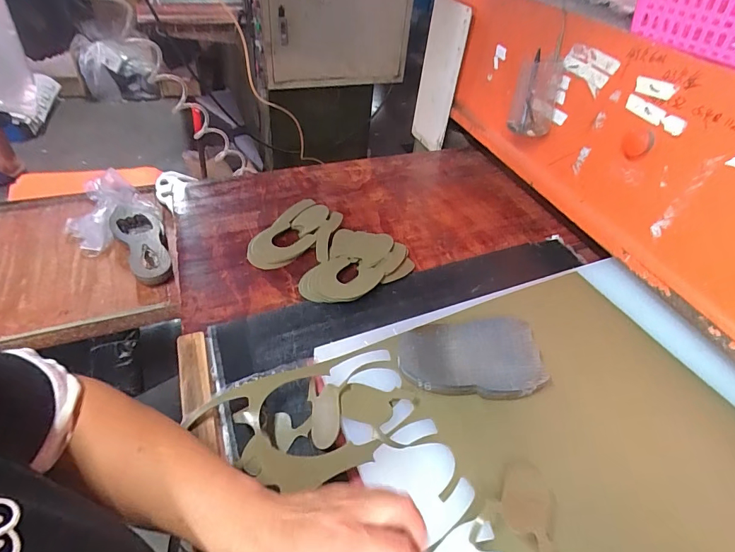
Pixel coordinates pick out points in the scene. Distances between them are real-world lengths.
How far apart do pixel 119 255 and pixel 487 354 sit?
2.868ft

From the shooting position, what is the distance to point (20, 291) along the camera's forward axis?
34.18 inches

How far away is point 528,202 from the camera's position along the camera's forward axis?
878 mm

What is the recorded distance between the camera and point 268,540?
0.265m

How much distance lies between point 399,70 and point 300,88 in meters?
0.443

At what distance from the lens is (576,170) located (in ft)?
2.348

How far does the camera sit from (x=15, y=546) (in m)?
0.179

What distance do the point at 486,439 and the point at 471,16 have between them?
84.3cm

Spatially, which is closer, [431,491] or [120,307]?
[431,491]

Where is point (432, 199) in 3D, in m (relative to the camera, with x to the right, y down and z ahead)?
(0.134, -0.158, 0.862)

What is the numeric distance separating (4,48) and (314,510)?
0.938m

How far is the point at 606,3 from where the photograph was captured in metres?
0.823

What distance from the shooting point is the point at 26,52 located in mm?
765

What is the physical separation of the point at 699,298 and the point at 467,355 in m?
0.323

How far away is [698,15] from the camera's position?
1.749 feet

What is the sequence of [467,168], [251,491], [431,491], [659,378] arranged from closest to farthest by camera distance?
[251,491], [431,491], [659,378], [467,168]

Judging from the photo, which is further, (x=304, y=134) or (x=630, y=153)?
(x=304, y=134)

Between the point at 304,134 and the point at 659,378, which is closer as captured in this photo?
the point at 659,378

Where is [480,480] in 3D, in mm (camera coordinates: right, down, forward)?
(116, 209, 429)

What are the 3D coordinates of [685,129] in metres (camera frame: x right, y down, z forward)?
(0.412, -0.190, 0.542)

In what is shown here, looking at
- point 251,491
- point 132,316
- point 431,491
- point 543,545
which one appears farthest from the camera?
point 132,316

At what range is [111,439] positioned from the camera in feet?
0.997

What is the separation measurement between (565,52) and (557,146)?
15.6cm
